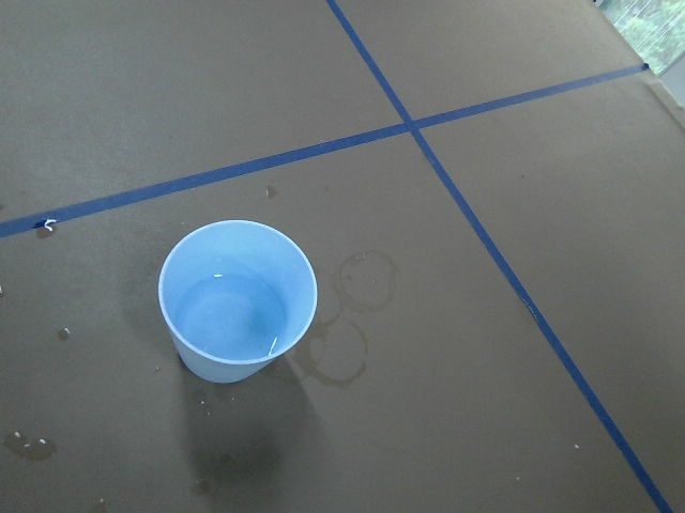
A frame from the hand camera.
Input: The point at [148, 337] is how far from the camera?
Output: Seen from the camera, the point at [148, 337] lies at a depth of 28 cm.
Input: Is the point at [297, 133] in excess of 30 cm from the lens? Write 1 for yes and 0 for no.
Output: 1
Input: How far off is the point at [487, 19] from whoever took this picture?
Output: Along the camera's viewing axis, the point at [487, 19] is 71 cm out.
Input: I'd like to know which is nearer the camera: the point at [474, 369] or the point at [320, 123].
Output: Of the point at [320, 123] and the point at [474, 369], the one nearer the lens is the point at [474, 369].
